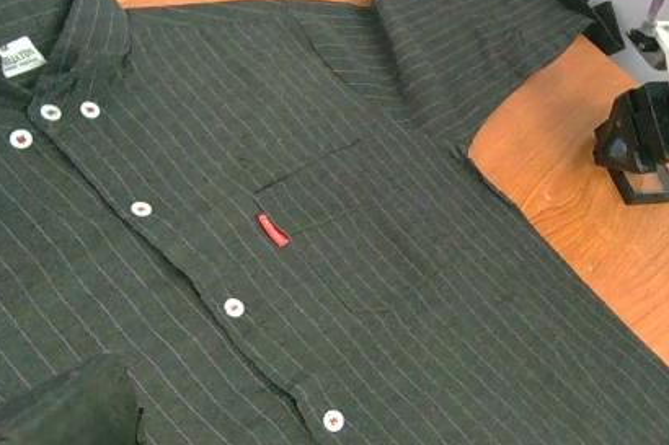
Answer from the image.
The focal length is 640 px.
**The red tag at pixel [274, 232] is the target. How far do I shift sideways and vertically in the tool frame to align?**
103mm left, then 140mm down.

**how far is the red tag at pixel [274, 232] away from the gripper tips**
327mm.

